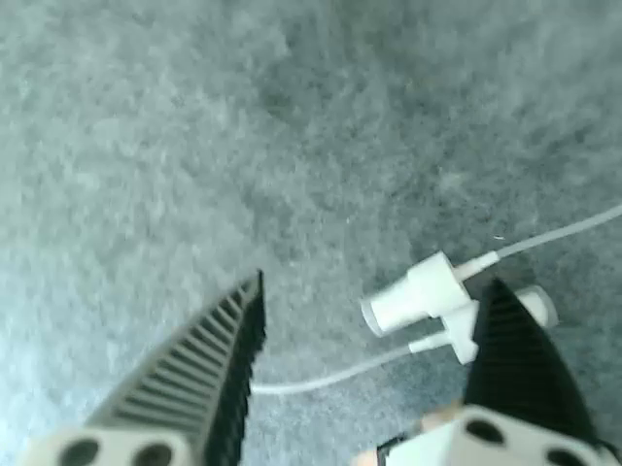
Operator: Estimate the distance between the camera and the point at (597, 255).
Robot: 17.8 cm
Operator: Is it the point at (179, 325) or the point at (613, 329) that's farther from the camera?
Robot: the point at (179, 325)
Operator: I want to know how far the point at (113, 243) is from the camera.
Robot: 21.2 cm
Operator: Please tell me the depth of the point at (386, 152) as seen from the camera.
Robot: 18.3 cm
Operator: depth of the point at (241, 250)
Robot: 20.0 cm
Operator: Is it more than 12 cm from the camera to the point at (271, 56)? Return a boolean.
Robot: true
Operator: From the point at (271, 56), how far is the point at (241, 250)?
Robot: 8.5 cm
